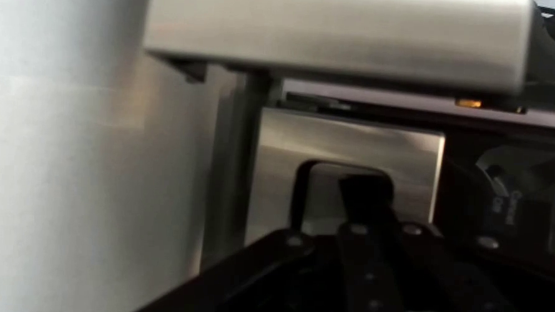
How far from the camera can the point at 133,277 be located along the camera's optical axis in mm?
128

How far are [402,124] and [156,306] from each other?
90 mm

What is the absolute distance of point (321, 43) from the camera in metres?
0.10

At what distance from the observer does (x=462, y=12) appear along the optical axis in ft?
0.31

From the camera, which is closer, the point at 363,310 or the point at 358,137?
the point at 363,310

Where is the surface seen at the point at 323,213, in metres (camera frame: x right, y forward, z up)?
(0.015, 0.149, -0.019)

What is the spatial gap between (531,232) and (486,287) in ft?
0.18

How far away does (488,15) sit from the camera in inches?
3.79

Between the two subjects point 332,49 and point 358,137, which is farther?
point 358,137

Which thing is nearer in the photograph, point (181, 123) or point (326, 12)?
point (326, 12)

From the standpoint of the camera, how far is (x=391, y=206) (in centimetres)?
14.3

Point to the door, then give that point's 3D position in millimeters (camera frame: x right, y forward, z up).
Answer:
(341,10), at (13, 95, 30)

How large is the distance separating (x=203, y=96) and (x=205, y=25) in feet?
0.17

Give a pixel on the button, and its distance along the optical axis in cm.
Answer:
(324, 196), 14.7 cm

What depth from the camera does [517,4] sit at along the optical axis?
0.10 meters

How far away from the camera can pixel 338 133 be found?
142 millimetres

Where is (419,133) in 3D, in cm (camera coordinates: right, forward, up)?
(4.3, 14.1, 0.7)

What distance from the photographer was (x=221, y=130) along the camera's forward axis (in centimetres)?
15.4

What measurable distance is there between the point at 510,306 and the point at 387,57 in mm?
53
